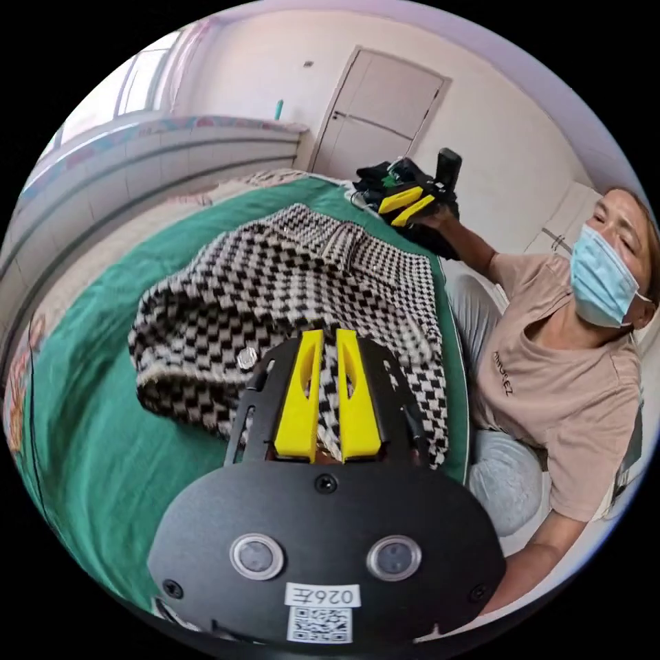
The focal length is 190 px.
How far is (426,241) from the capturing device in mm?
781

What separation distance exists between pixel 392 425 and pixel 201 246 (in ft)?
1.622

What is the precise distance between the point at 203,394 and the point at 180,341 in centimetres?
8.2

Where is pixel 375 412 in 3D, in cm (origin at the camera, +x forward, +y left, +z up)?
(7.5, -1.8, -3.2)

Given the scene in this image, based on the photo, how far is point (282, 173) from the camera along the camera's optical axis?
923mm

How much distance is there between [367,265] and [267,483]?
52.4 cm

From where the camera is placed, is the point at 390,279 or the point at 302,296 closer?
the point at 302,296

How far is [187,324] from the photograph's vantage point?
23.8 centimetres

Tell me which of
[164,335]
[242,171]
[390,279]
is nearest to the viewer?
[164,335]

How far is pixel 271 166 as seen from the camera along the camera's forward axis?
5.524 ft

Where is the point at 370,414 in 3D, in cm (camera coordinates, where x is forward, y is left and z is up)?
(7.4, -1.5, -3.2)

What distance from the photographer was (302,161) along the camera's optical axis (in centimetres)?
203.7

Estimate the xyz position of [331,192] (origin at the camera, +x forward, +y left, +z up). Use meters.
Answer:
(0.877, 0.003, 0.765)

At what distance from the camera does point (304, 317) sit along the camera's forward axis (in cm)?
28.3

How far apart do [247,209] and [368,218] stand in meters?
0.529

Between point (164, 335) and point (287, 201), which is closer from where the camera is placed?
point (164, 335)

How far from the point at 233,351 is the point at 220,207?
0.527 m

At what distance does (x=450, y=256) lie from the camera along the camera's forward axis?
83.0cm

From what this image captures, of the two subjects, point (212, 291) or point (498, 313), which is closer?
point (212, 291)

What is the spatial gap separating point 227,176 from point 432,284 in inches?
72.08

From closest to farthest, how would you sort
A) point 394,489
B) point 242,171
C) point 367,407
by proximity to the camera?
point 394,489, point 367,407, point 242,171

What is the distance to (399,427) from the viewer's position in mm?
69

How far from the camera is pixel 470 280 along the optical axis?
1.800 feet
